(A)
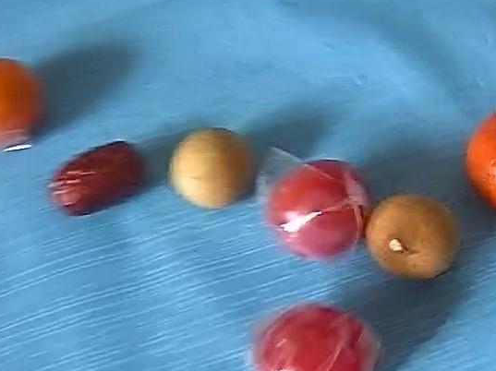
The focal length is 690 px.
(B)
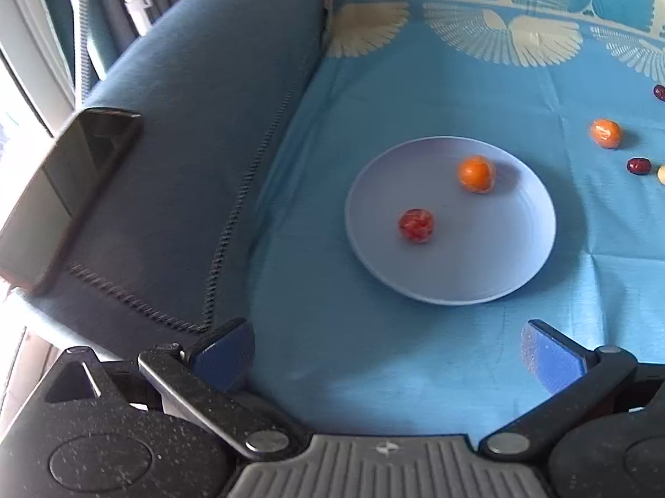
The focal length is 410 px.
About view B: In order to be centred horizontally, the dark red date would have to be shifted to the left.
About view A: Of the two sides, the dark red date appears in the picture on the left.
